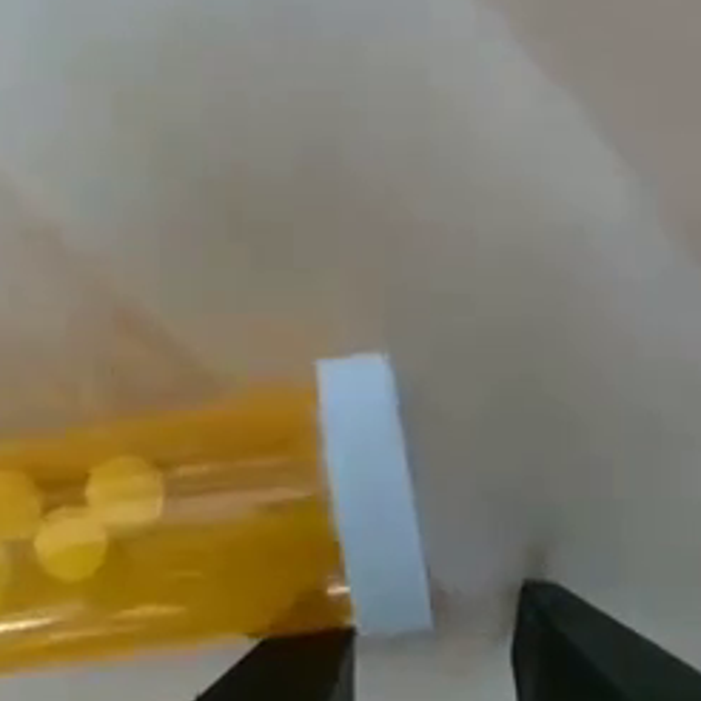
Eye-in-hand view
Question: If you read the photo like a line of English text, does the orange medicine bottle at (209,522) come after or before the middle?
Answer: before

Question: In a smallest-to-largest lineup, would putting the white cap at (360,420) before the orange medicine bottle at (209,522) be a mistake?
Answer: no

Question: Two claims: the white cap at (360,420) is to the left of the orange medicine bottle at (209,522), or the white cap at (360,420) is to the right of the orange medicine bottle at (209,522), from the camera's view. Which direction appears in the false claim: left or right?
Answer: left

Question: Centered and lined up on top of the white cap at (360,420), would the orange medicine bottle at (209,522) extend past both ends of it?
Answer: yes

